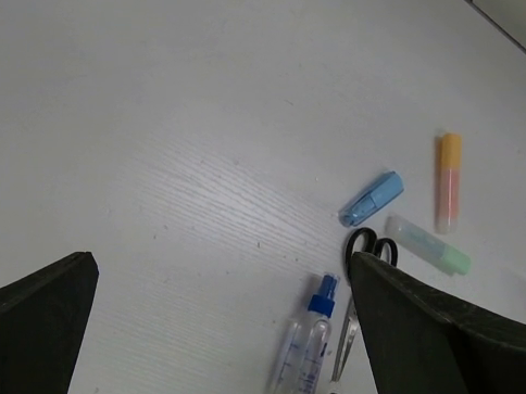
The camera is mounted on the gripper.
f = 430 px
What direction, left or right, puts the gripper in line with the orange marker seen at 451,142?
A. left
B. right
B. right
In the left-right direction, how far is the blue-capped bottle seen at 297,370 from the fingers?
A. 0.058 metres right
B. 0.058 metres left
A. 0.058 metres right
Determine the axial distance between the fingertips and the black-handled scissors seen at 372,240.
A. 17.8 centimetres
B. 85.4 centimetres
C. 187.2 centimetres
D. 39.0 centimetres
A. 17.8 centimetres
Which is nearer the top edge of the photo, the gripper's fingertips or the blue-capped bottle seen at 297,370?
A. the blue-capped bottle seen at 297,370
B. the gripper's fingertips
B. the gripper's fingertips
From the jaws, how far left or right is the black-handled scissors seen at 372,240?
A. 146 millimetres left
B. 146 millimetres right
B. 146 millimetres right
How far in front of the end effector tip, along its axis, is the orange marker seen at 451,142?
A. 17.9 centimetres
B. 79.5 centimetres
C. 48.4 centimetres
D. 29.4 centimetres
D. 29.4 centimetres
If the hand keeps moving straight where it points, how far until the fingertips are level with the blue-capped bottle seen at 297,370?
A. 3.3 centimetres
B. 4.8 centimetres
B. 4.8 centimetres
